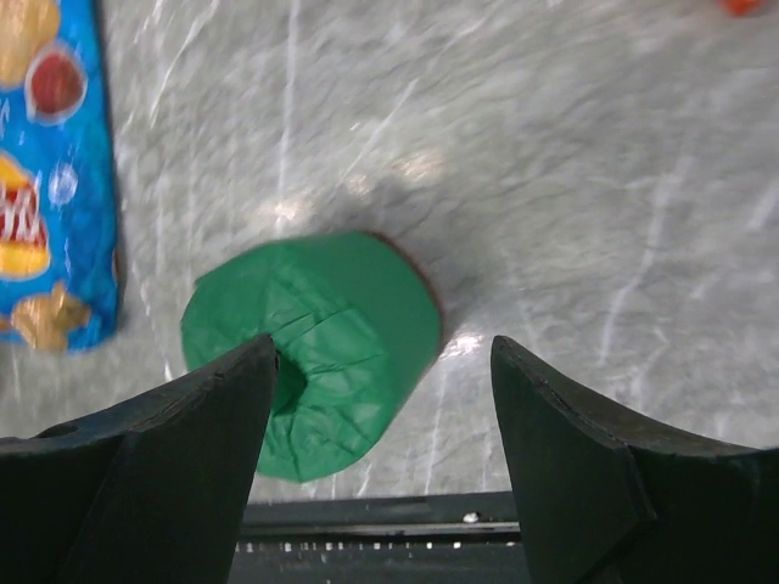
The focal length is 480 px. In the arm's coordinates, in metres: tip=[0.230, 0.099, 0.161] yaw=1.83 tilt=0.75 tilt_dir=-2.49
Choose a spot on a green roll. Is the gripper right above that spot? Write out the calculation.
Green roll: pixel (349, 313)
Going straight down, the gripper lands at: (479, 274)
Gap right in the picture ~ -0.031 m
Gap up in the picture ~ -0.001 m
Picture right, in the arm's axes = (cos(yaw), sin(yaw)) = (cos(1.83), sin(1.83)) = (-0.256, 0.967)
Picture up, in the arm's axes = (-sin(yaw), cos(yaw)) = (-0.967, -0.256)
Move = gap right * picture right + gap up * picture up = -0.031 * (-0.256, 0.967) + (-0.001) * (-0.967, -0.256) = (0.009, -0.030) m
New position = tip + move = (0.230, 0.099) + (0.009, -0.030) = (0.239, 0.069) m
Distance to move = sqrt(0.009**2 + (-0.030)**2) = 0.031 m
Lined up (within 0.02 m)? 0.031 >= 0.02, so no
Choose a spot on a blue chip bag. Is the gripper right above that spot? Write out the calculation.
Blue chip bag: pixel (57, 213)
Going straight down, the gripper lands at: (479, 274)
Gap right in the picture ~ -0.304 m
Gap up in the picture ~ 0.036 m
Picture right, in the arm's axes = (cos(yaw), sin(yaw)) = (cos(1.83), sin(1.83)) = (-0.256, 0.967)
Picture up, in the arm's axes = (-sin(yaw), cos(yaw)) = (-0.967, -0.256)
Move = gap right * picture right + gap up * picture up = -0.304 * (-0.256, 0.967) + 0.036 * (-0.967, -0.256) = (0.043, -0.303) m
New position = tip + move = (0.230, 0.099) + (0.043, -0.303) = (0.273, -0.204) m
Distance to move = sqrt(0.043**2 + (-0.303)**2) = 0.306 m
Lined up (within 0.02 m)? 0.306 >= 0.02, so no
